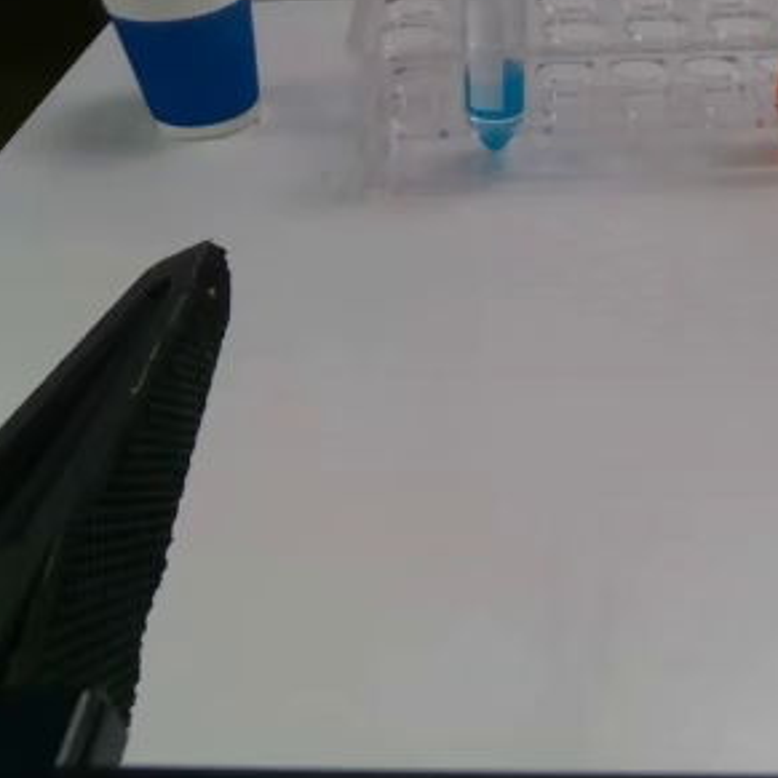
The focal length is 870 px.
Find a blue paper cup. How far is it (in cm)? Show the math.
Location: (209, 78)
Edge pixels: (120, 34), (251, 26)
Apparent size = sqrt((251 - 120)^2 + (34 - 26)^2) = 131 px
Actual size ≈ 6.2 cm
Depth = focal length * actual size / apparent size = 870 * 6.2 / 131 = 41.2 cm
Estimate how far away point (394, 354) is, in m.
0.331
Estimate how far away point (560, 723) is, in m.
0.223
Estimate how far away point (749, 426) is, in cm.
29.7
